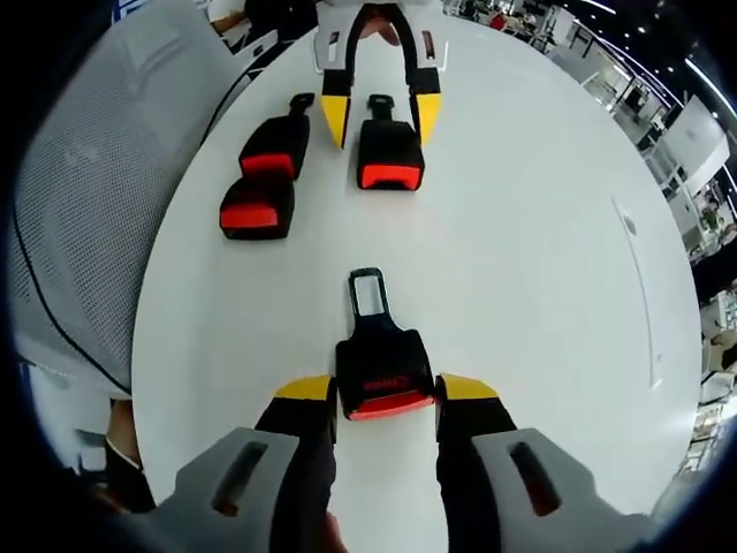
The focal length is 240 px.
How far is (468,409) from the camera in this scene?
7.5 cm

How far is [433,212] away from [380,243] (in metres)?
0.051

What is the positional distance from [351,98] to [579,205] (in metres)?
0.312

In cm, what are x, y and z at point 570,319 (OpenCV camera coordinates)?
(17.0, 3.8, 16.3)

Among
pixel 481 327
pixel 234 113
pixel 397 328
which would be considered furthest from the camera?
pixel 234 113

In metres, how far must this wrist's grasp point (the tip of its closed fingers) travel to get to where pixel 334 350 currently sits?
0.037

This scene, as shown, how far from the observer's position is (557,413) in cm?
13.3

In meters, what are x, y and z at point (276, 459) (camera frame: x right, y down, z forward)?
(-0.028, 0.050, 0.049)

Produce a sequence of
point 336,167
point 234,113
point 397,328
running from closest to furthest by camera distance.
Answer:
point 397,328
point 336,167
point 234,113

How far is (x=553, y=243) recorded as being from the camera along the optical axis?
0.188 meters

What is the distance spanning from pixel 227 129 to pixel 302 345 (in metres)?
0.259

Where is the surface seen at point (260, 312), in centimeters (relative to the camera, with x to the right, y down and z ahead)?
(-7.4, 2.3, 14.3)

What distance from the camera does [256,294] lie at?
0.483 ft

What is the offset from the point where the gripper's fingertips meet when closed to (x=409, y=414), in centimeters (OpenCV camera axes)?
(1.6, 2.1, 0.4)

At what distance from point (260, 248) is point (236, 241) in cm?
2.3

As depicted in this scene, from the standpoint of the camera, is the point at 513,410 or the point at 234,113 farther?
the point at 234,113

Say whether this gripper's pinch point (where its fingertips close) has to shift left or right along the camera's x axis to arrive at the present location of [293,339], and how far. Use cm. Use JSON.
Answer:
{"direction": "left", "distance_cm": 5.5}

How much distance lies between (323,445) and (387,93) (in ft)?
1.113

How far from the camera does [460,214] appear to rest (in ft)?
0.604

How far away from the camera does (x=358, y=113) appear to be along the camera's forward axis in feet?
0.737

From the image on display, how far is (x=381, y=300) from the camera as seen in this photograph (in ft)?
0.496

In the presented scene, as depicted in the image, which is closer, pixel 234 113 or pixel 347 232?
pixel 347 232

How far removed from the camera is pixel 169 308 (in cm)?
13.5

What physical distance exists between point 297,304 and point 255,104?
277mm

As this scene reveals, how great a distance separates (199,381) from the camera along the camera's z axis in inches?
4.75

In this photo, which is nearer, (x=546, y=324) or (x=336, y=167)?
(x=546, y=324)

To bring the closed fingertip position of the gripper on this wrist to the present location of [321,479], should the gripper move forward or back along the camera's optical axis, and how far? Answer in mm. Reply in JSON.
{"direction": "back", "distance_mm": 67}
